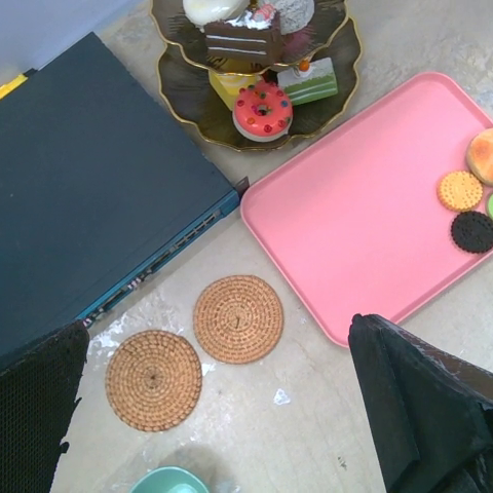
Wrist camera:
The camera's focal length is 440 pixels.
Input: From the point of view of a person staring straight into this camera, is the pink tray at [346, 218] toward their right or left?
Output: left
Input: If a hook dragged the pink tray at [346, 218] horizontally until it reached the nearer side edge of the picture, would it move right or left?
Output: right
